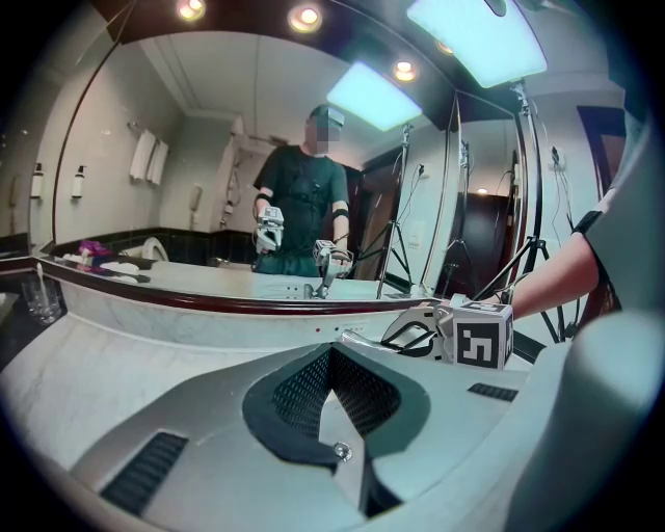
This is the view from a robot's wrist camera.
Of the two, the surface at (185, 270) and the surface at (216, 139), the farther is the surface at (216, 139).
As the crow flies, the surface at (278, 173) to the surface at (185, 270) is 0.715m.
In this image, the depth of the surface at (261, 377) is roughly 0.064m.
